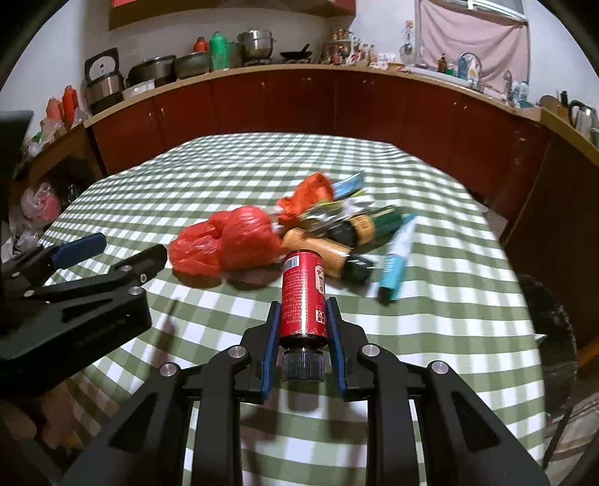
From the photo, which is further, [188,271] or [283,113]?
[283,113]

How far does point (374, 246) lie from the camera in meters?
0.194

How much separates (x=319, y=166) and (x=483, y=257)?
244mm

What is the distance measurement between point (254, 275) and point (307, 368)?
0.101 metres

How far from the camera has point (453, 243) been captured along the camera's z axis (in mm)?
186

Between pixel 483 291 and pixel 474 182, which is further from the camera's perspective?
pixel 474 182

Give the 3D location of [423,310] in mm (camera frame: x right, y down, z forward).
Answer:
(83, 40, 141)

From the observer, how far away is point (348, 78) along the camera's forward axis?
4.729ft

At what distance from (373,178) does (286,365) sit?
0.259 metres

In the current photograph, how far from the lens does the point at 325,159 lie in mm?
349

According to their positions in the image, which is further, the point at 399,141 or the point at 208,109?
the point at 399,141

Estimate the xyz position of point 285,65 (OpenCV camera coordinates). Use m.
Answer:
(-0.124, -1.251, 1.159)

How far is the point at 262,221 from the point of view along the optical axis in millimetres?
156

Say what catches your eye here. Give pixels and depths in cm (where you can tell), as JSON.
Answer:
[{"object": "red plastic bag", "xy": [228, 244], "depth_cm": 15.6}, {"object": "dark green bottle", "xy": [374, 220], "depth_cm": 18.4}, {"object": "brown bottle", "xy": [318, 249]}, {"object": "tube", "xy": [397, 258], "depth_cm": 16.0}, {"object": "red bottle", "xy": [303, 299], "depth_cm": 10.9}, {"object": "desk", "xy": [430, 317], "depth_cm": 13.6}]

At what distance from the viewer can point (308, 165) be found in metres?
0.318

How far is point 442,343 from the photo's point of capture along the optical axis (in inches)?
4.82

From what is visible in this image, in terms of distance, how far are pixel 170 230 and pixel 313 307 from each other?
20.0 centimetres

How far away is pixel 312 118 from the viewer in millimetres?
1615
